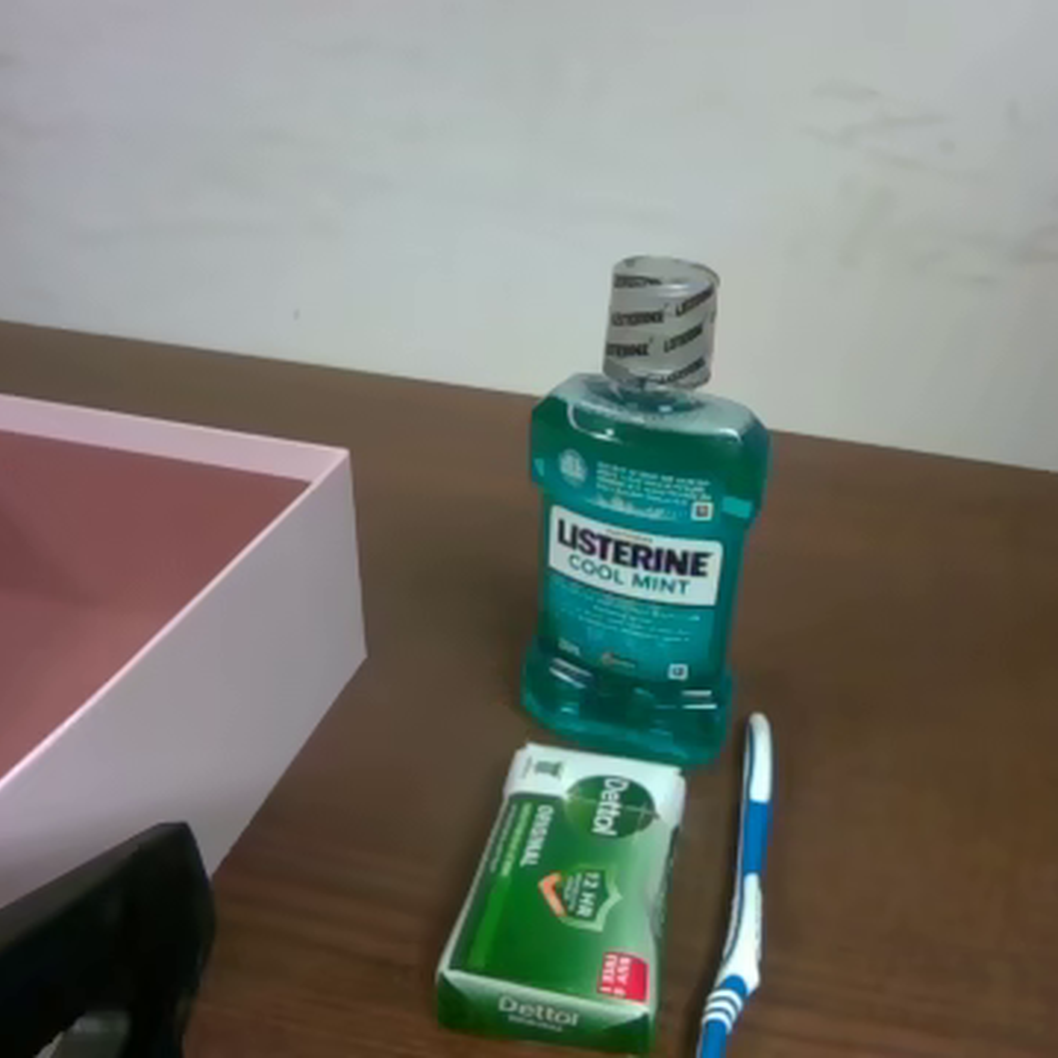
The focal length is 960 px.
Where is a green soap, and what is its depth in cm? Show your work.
Position in the image: (551, 953)
Opposite edges: (475, 885), (662, 909)
Apparent size = sqrt((662 - 475)^2 + (909 - 885)^2) = 189 px
True size: about 5.2 cm
Depth = focal length * true size / apparent size = 960 * 5.2 / 189 = 26.4 cm
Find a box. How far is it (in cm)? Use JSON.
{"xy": [48, 636], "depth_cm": 37.8}
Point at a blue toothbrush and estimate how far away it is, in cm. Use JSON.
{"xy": [736, 985], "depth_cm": 26.1}
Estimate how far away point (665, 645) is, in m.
0.323
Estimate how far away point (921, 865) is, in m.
0.318
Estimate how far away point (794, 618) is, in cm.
43.9
